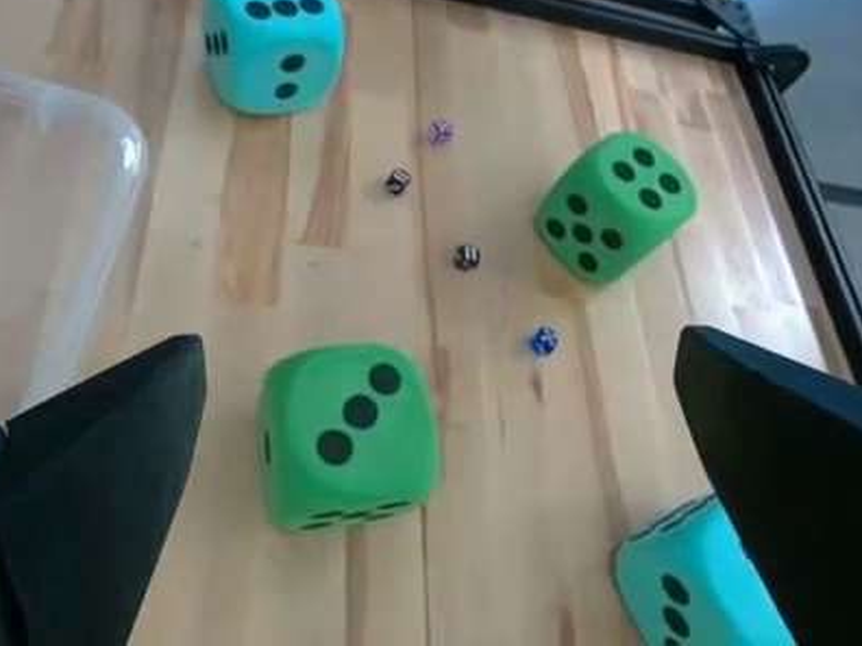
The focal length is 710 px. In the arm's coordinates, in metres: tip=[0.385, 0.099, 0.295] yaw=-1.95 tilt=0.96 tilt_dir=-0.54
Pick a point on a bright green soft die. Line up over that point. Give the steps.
Bright green soft die: pixel (347, 420)
Spot straight below the gripper: (281, 611)
Offset right in the image ~ 0.018 m
Offset up in the image ~ 0.074 m
Image right, in the arm's axes = (cos(yaw), sin(yaw)) = (cos(-1.95), sin(-1.95)) = (-0.370, -0.929)
Image up, in the arm's axes = (-sin(yaw), cos(yaw)) = (0.929, -0.370)
Move = offset right * image right + offset up * image up = 0.018 * (-0.370, -0.929) + 0.074 * (0.929, -0.370) = (0.062, -0.044) m
Target = tip + move = (0.385, 0.099) + (0.062, -0.044) = (0.447, 0.055) m
Length of the move = sqrt(0.062**2 + (-0.044)**2) = 0.076 m
Lined up before the move (within 0.02 m)? 0.076 >= 0.02, so no
